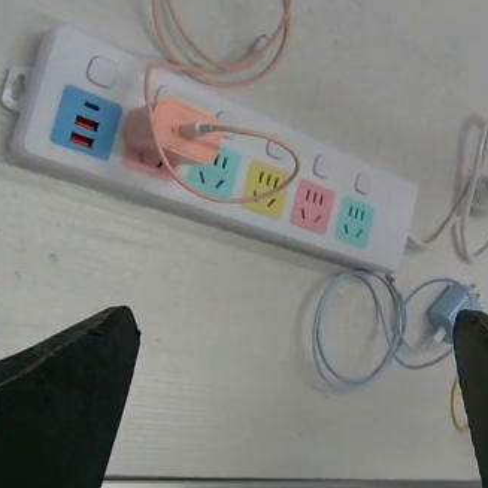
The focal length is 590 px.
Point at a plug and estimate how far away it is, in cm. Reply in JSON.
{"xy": [439, 311], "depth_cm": 54.7}
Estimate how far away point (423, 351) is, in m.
0.560
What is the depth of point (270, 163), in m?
0.408
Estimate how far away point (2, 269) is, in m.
0.340
